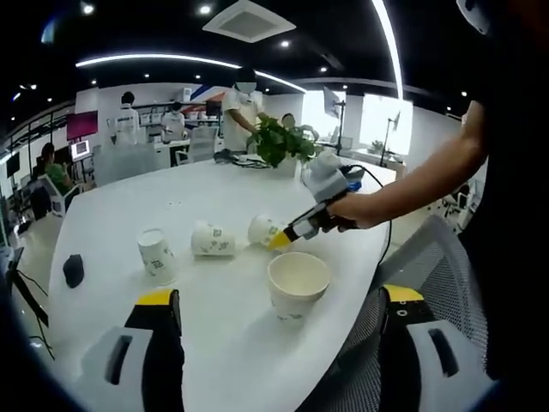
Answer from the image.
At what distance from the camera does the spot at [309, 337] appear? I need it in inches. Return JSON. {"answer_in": 8.0}
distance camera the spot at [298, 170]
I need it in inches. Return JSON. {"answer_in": 42.6}
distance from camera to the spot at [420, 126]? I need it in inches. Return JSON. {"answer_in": 147.3}
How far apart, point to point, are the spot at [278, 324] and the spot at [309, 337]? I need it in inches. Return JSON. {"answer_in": 2.0}
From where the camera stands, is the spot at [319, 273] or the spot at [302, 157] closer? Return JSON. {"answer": "spot at [319, 273]"}
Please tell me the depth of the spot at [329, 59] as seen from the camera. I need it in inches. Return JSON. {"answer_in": 127.8}
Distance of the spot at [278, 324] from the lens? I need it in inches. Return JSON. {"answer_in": 8.8}
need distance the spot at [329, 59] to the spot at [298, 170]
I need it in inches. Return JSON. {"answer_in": 163.1}
